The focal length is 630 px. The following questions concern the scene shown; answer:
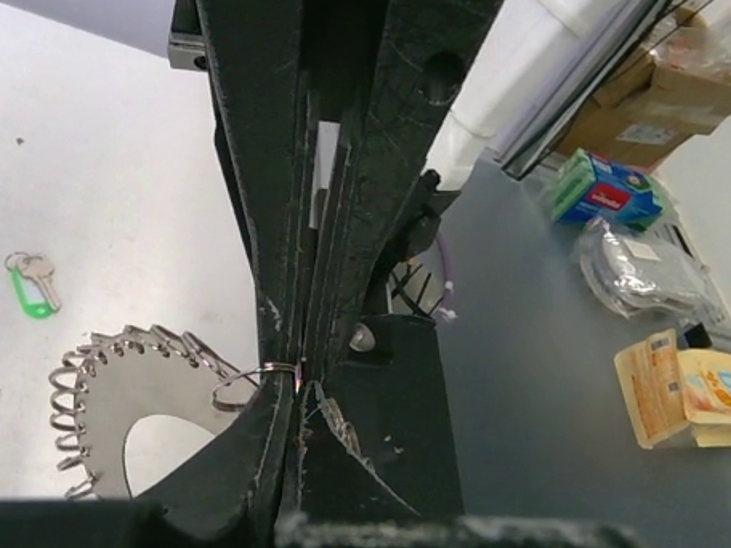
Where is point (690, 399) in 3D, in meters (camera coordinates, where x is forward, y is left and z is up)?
(0.611, -0.306, -0.120)

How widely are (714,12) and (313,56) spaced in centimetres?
107.6

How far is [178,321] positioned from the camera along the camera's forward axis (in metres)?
0.488

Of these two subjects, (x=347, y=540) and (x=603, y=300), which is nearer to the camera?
(x=347, y=540)

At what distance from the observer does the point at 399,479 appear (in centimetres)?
48.8

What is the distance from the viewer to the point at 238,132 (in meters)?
0.122

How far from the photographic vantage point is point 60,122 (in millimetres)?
560

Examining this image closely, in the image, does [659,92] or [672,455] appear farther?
[659,92]

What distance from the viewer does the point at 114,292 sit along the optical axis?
47.6 cm

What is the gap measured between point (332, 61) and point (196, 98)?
595 millimetres

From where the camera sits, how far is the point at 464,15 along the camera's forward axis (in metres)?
0.107

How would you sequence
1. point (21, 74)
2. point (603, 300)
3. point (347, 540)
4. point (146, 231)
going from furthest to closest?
point (603, 300) > point (21, 74) > point (146, 231) > point (347, 540)

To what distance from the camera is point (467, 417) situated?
562mm

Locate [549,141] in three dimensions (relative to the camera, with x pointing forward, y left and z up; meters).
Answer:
(0.827, -0.229, 0.165)

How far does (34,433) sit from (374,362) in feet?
0.910

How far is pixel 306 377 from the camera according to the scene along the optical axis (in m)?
0.143

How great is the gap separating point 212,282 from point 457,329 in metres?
0.246

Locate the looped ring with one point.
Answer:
(117, 411)
